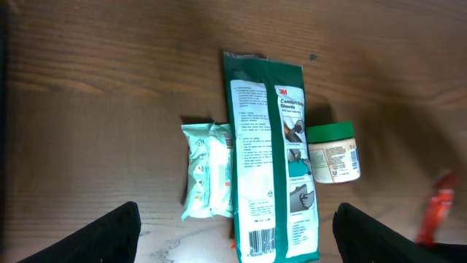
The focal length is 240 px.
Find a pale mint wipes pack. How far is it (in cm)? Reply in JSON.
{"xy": [208, 201], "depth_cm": 30.1}
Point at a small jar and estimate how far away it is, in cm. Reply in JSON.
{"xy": [333, 153], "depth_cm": 32.4}
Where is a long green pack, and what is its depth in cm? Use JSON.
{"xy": [276, 218], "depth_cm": 30.0}
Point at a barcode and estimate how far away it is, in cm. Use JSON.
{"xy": [261, 237], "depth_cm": 29.1}
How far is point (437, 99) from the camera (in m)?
0.463
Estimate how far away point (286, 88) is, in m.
0.347
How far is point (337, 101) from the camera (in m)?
0.397
